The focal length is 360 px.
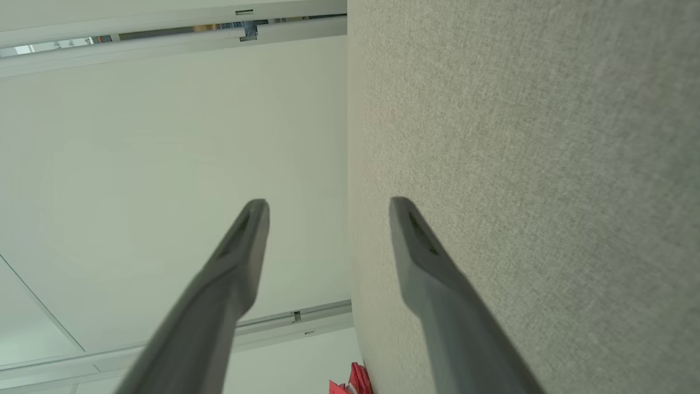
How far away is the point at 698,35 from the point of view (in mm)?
100

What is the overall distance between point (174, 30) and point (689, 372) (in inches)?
30.80

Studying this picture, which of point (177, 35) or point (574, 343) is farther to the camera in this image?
point (177, 35)

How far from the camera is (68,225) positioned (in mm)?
772

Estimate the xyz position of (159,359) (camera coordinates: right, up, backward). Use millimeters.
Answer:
(-34, -29, -61)

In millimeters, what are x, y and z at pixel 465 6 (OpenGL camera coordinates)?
(62, 103, -191)

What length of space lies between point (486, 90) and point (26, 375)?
1398 millimetres

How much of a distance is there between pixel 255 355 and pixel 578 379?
112.0 cm

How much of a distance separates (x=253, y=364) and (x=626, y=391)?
1.128 meters

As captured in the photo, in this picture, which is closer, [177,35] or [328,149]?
[177,35]

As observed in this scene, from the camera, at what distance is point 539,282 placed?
0.583 ft

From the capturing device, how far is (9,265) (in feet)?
2.539

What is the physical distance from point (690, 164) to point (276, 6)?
28.61 inches

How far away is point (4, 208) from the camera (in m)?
0.708

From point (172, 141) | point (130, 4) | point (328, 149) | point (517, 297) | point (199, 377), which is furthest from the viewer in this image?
point (328, 149)

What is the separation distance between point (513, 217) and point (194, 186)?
76.1 cm

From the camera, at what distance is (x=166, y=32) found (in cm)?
63.5

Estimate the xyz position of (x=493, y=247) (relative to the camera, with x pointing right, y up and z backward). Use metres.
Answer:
(0.079, -0.027, -0.206)

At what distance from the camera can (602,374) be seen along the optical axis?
6.17 inches

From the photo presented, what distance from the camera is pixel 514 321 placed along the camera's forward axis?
0.659 ft

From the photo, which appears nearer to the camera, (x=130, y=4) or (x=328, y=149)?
(x=130, y=4)

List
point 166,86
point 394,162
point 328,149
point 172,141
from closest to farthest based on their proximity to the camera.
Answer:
point 394,162 < point 166,86 < point 172,141 < point 328,149

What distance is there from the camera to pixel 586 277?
0.503ft
